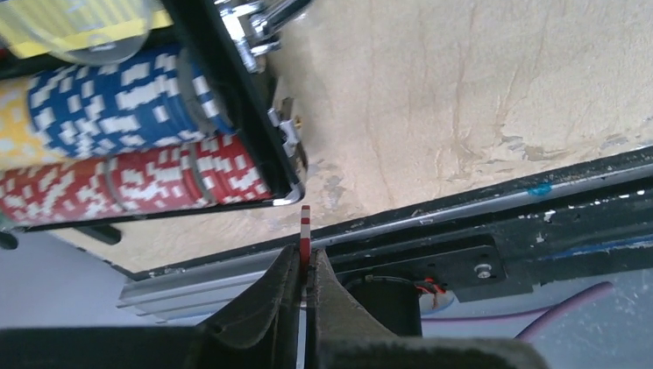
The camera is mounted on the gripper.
Depth comparison of pixel (7,305) and pixel (26,208): the farther is pixel (7,305).
Depth comparison of pixel (443,155) and pixel (399,219): the farther is pixel (399,219).
Depth comparison of pixel (306,31) and pixel (255,262): the farther is pixel (255,262).
The z-distance from the camera to pixel (81,81) is 141 mm.
The actual distance between pixel (255,262) and pixel (443,155) is close to 208 mm.
Taking depth into account, pixel (26,208) and pixel (7,305) are 205 mm apart.
